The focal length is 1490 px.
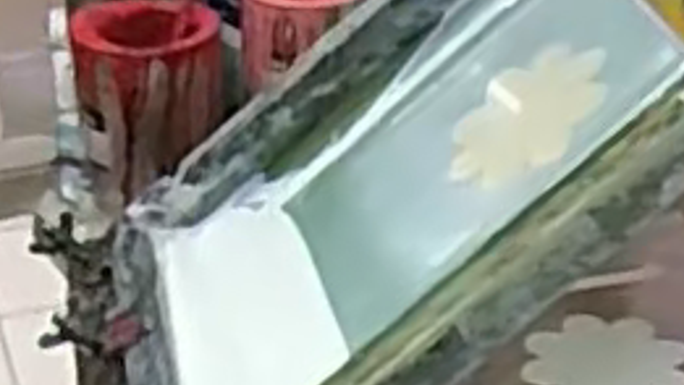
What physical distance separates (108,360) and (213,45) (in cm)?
30.8

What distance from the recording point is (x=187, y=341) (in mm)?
932

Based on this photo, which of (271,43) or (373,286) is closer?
(373,286)

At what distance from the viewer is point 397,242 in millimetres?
905

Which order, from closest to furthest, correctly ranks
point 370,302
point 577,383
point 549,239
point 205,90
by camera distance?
point 549,239
point 370,302
point 577,383
point 205,90

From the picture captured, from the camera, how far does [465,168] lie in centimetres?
91.5

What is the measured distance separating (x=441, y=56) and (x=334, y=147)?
0.099m

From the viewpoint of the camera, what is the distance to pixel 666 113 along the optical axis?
73.7cm

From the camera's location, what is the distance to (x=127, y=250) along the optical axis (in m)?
1.048

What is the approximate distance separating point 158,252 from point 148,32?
9.45 inches

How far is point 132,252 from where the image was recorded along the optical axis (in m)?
1.042

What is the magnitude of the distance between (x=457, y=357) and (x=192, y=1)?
53.1 centimetres

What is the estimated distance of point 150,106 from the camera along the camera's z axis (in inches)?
45.34

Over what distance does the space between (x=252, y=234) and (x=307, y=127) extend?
0.298 ft

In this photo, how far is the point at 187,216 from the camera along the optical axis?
1.062 meters

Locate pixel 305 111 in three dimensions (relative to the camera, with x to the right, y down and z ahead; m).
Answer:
(-0.026, -0.057, 1.054)

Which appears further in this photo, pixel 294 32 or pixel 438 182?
pixel 294 32

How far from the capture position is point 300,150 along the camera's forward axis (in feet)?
3.455

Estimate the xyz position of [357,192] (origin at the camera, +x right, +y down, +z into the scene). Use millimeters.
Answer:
(10, 0, 968)

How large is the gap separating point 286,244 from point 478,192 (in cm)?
15.4

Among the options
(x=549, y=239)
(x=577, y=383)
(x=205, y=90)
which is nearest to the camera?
(x=549, y=239)

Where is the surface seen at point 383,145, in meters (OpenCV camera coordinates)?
(0.028, -0.031, 0.990)
